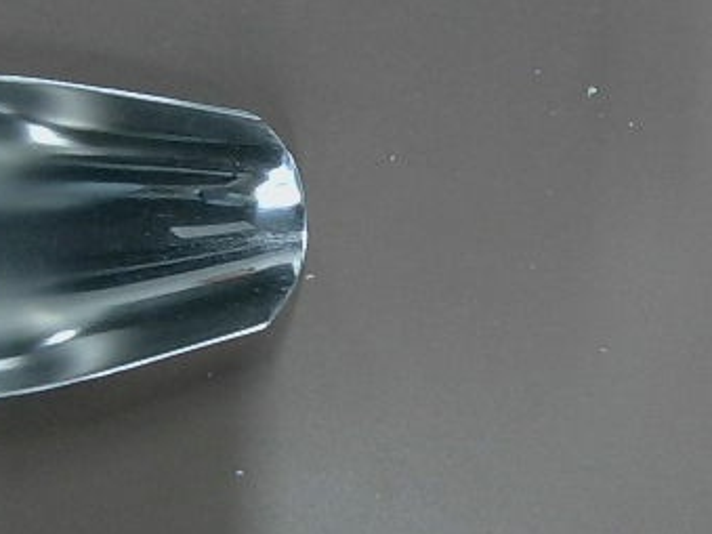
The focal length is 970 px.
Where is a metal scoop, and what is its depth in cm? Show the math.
Position in the image: (5, 236)
Edges: (5, 76), (5, 394)
Span in pixels = 394 - 76 = 318 px
Actual span ≈ 10.1 cm
Distance from the camera = focal length × actual span / span in pixels = 970 × 10.1 / 318 = 30.8 cm
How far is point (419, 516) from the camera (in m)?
0.340
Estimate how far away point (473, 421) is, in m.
0.338
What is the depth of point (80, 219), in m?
0.317
